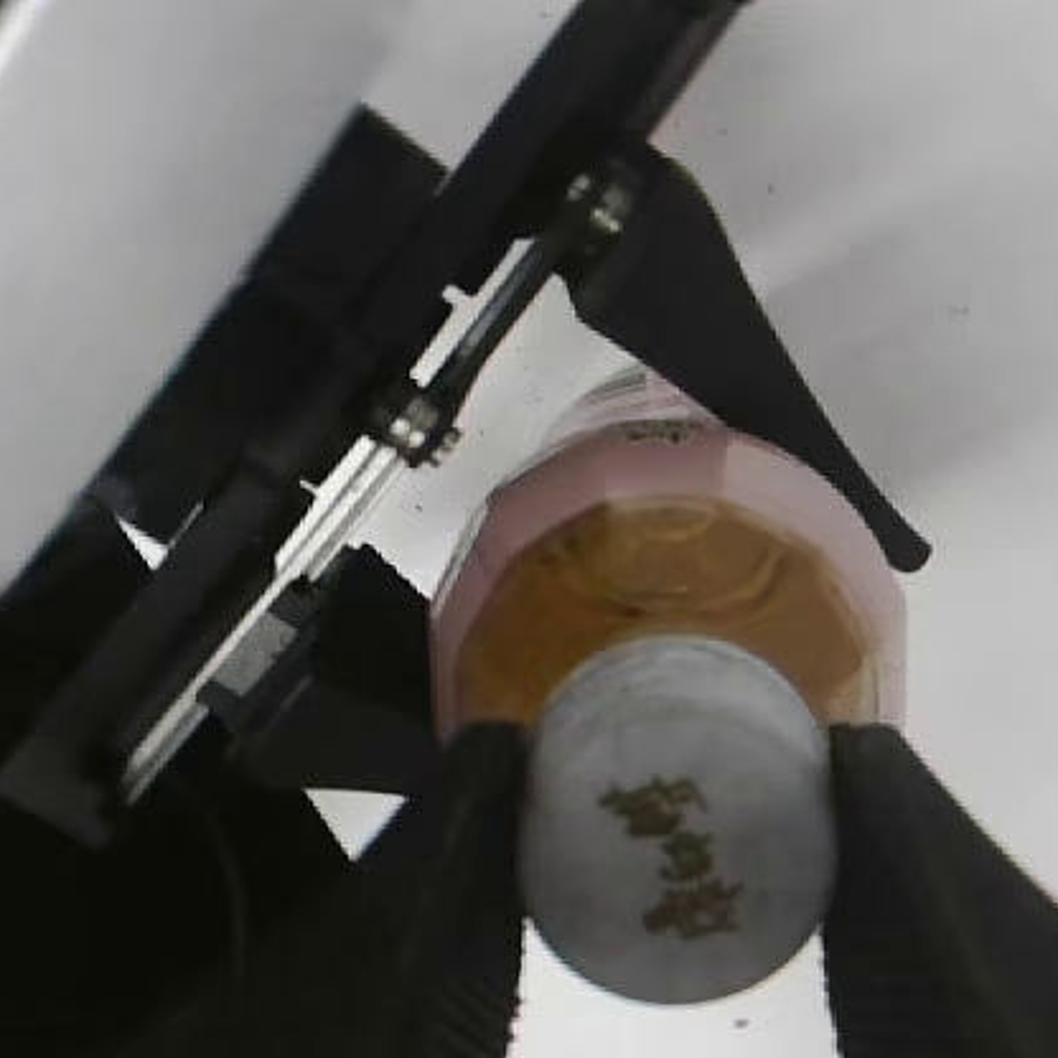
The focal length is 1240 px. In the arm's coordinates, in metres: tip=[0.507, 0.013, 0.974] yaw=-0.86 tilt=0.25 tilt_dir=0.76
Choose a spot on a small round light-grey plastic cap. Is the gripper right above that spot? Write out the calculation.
Small round light-grey plastic cap: at (675, 855)
Spot straight below the gripper: (681, 824)
Gap right in the image ≈ -0.001 m
Gap up in the image ≈ 0.002 m
Image right, in the arm's axes = (cos(yaw), sin(yaw)) = (cos(-0.86), sin(-0.86)) = (0.652, -0.758)
Image up, in the arm's axes = (-sin(yaw), cos(yaw)) = (0.758, 0.652)
Move = gap right × image right + gap up × image up = -0.001 × (0.652, -0.758) + 0.002 × (0.758, 0.652) = (0.001, 0.002) m
Target = tip + move = (0.507, 0.013) + (0.001, 0.002) = (0.508, 0.015) m
Distance to move = √(0.001² + 0.002²) = 0.002 m
Lined up (within 0.02 m)? 0.002 < 0.02, so yes
